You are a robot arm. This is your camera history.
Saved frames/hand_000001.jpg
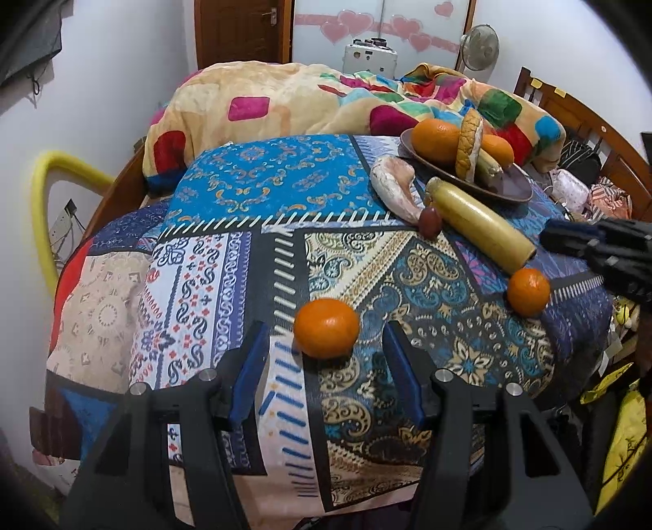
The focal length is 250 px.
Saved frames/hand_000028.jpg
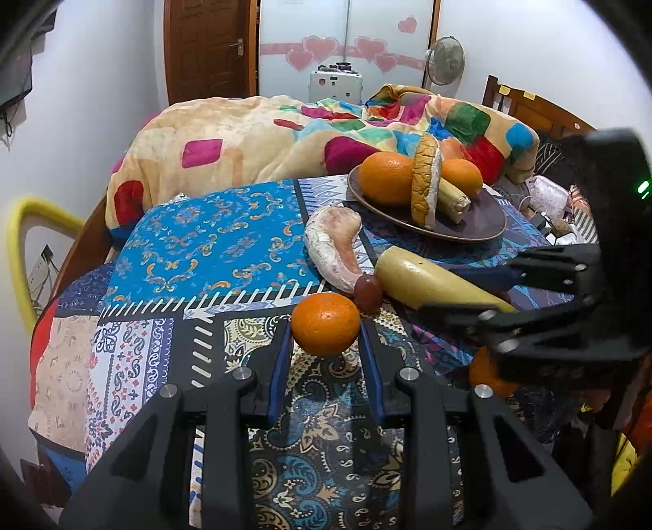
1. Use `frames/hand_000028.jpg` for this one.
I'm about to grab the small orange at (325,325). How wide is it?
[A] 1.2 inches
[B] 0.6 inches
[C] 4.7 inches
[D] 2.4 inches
[A] 1.2 inches
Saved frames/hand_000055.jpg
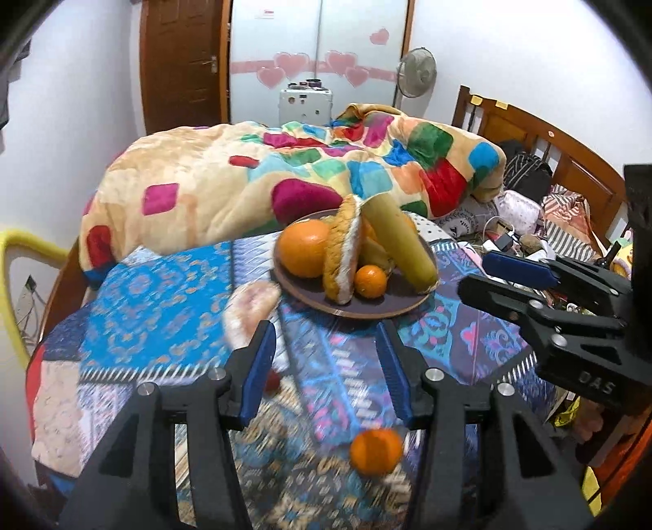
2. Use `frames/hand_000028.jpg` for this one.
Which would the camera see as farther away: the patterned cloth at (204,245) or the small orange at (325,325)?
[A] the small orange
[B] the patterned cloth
[B] the patterned cloth
